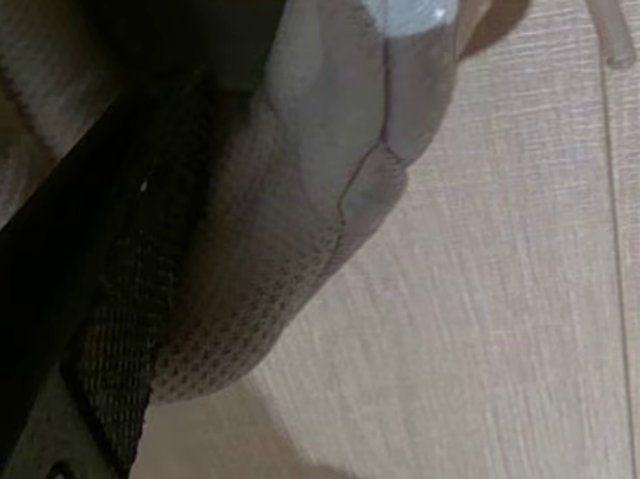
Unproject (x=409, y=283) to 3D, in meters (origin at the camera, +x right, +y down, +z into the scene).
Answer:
(0.025, 0.012, 0.260)

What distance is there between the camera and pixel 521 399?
0.287 m

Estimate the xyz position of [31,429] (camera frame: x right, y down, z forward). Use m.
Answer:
(-0.021, 0.014, 0.078)

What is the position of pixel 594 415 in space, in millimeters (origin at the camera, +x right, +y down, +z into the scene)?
(84, 54, 290)

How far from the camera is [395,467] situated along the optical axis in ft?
1.012

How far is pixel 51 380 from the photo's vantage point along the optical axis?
0.081 m

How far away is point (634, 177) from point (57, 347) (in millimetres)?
183

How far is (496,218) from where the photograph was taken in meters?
0.245

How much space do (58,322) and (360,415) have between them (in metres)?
0.217

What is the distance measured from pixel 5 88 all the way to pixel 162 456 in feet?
0.673

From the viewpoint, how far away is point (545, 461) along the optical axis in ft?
1.001

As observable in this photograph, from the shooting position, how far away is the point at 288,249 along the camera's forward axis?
0.361ft

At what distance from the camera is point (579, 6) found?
205 millimetres

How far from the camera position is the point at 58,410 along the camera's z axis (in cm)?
8.2

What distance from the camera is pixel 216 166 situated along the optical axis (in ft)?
0.380
